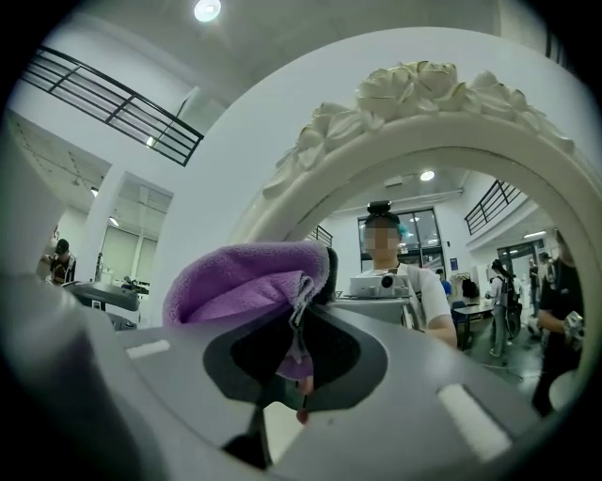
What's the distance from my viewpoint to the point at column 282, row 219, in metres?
0.128 metres.
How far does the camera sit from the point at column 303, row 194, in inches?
4.8 inches.
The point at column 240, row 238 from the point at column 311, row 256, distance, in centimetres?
7.6 centimetres.
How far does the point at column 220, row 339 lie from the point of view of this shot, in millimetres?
51 millimetres.
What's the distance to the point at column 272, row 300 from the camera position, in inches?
3.9 inches.
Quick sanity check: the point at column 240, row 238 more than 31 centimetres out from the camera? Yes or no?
No.
